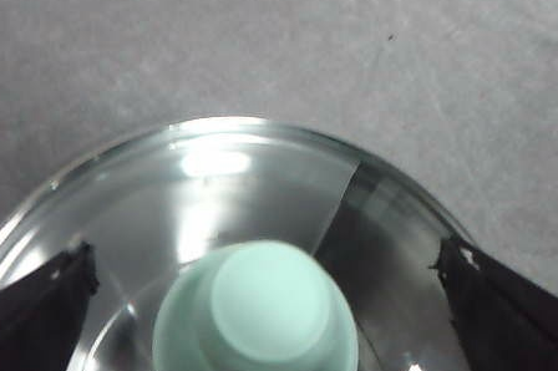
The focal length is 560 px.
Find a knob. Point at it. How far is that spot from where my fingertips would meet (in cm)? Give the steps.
Where the fingertips would meet: at (273, 257), depth ≈ 12.3 cm
Knob: at (255, 329), depth ≈ 12.0 cm
Forward = object depth − fingertip depth = 12.0 − 12.3 = -0.3 cm
Right of the fingertips ≈ -0.4 cm
Down from the fingertips ≈ 1.4 cm
Straight-line distance = √(forward² + right² + down²) = √((-0.3)² + (-0.4)² + 1.4²) = 1.5 cm
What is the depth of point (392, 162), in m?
0.377
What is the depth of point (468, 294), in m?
0.105
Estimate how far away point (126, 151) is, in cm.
18.4
